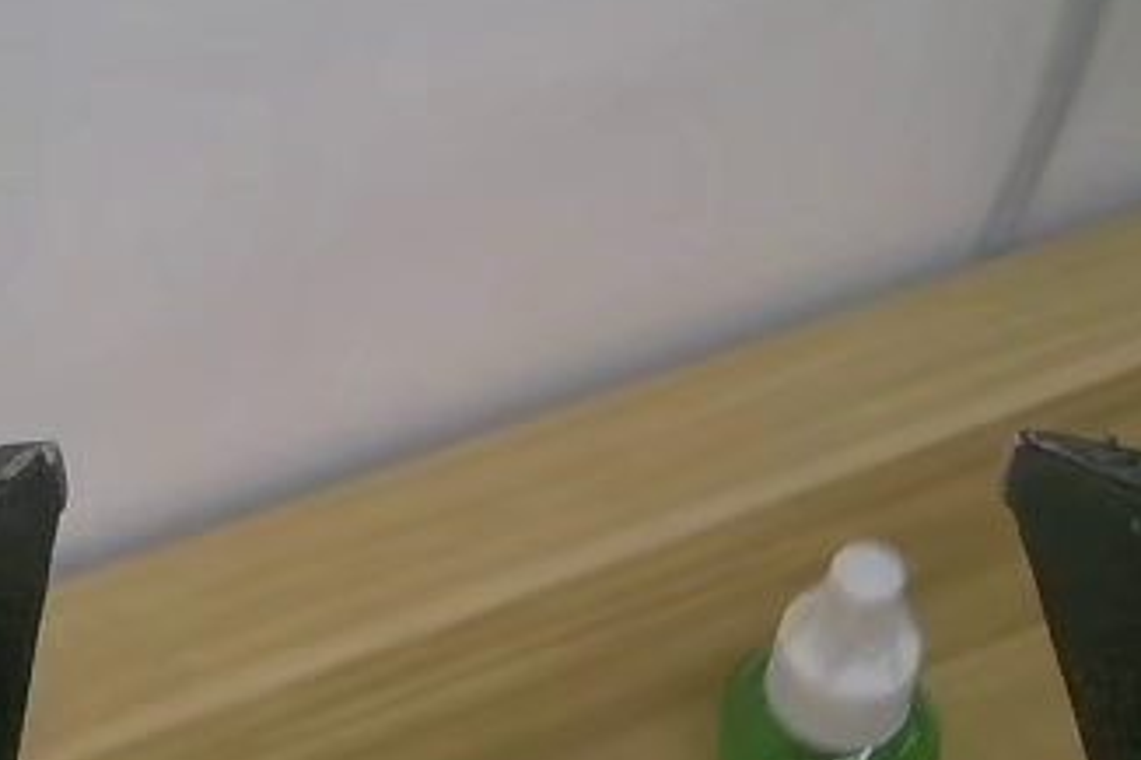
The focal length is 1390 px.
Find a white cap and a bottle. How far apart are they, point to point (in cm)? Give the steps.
White cap: pixel (841, 667), depth ≈ 27.0 cm
Bottle: pixel (827, 754), depth ≈ 28.2 cm
Gap across the image ≈ 2.1 cm
Depth gap = 28.2 - 27.0 = 1.2 cm
Total distance = sqrt(gap across the image^2 + depth gap^2) = sqrt(2.1^2 + 1.2^2) = 2.4 cm
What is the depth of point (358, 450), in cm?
37.0
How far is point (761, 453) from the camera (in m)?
0.368
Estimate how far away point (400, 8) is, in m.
0.293
